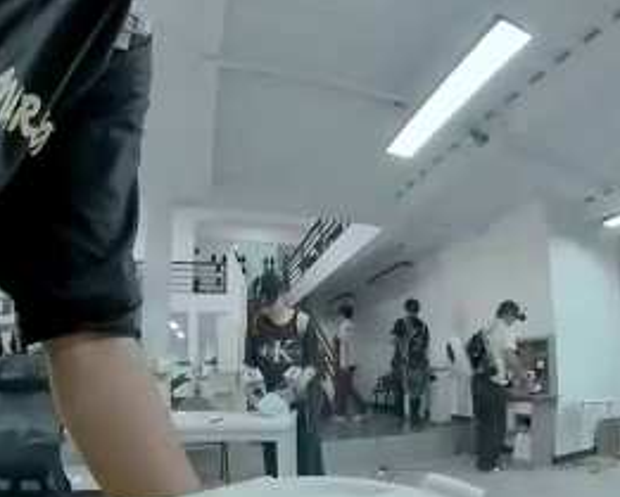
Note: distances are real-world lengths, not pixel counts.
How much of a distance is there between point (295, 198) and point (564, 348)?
3.22 metres

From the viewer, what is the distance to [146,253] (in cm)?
340.2

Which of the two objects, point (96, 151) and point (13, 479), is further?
point (13, 479)

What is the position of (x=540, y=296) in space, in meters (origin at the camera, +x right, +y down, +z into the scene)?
(2.419, 0.376, 3.390)

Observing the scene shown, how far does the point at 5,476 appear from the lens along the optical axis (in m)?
1.21

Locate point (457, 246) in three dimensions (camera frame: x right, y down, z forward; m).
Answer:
(1.965, -0.097, 4.726)

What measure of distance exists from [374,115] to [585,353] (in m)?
3.22

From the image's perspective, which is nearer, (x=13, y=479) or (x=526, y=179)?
(x=13, y=479)

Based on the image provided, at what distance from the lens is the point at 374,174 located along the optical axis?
3700 mm

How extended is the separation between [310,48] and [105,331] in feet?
7.92

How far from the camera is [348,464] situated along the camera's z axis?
9.885 feet

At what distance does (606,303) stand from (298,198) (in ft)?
12.32

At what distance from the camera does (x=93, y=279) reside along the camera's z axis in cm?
27.4

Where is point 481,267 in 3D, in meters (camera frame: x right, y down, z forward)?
(2.120, 0.155, 4.278)

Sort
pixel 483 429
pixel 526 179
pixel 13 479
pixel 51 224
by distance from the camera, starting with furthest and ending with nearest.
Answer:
1. pixel 526 179
2. pixel 483 429
3. pixel 13 479
4. pixel 51 224

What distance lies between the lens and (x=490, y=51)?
5.582 feet

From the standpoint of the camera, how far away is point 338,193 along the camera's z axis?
408.1cm

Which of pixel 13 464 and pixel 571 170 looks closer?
pixel 13 464

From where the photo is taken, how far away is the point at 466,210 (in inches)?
166.48

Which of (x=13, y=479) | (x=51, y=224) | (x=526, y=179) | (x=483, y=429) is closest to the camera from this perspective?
(x=51, y=224)

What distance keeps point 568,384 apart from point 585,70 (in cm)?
287.5

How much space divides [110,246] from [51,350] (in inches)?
4.05

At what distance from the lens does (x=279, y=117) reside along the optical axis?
114.95 inches
